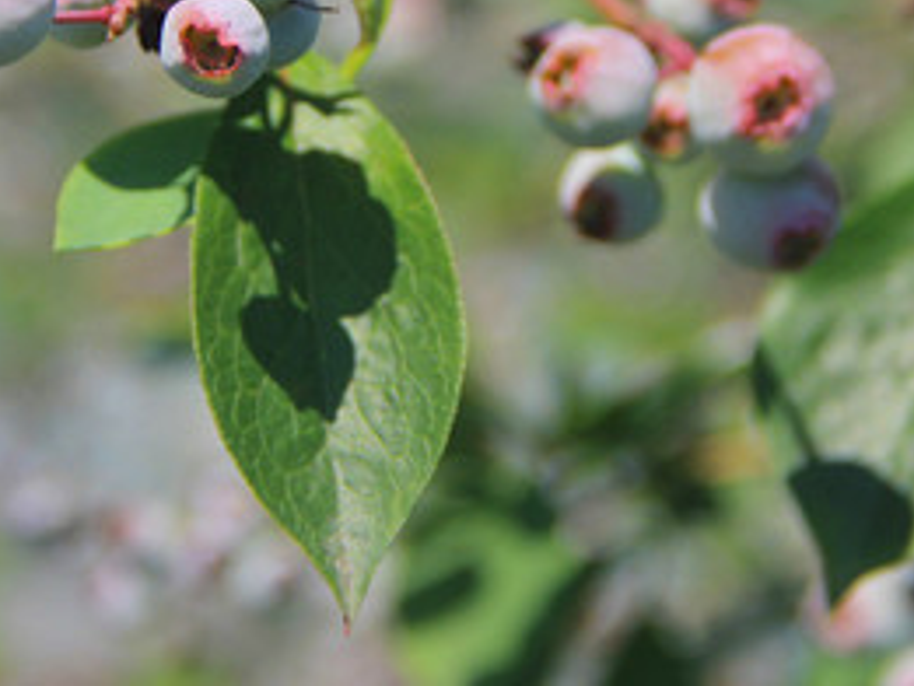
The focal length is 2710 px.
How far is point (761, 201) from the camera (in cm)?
25.2
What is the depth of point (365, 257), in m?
0.225
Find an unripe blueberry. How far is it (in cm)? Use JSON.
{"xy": [761, 99], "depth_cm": 23.5}
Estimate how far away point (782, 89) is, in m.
0.235
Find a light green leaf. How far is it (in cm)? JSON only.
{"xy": [323, 323], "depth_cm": 22.2}
